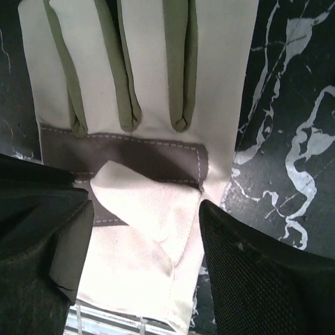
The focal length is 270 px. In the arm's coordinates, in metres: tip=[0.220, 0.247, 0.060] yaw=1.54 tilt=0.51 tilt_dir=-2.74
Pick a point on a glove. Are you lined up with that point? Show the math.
Glove: at (144, 149)
Spot straight below the gripper: (155, 188)
Offset right in the picture ≈ -0.011 m
Offset up in the picture ≈ 0.020 m
Picture right, in the arm's axes = (cos(yaw), sin(yaw)) = (cos(1.54), sin(1.54)) = (0.031, 1.000)
Picture up, in the arm's axes = (-sin(yaw), cos(yaw)) = (-1.000, 0.031)
Move = offset right · picture right + offset up · picture up = -0.011 · (0.031, 1.000) + 0.020 · (-1.000, 0.031) = (-0.020, -0.010) m
Goal = tip + move = (0.220, 0.247) + (-0.020, -0.010) = (0.200, 0.237) m
Distance to move = √((-0.020)² + (-0.010)²) = 0.022 m
Lined up (within 0.02 m)? 0.022 ≥ 0.02, so no
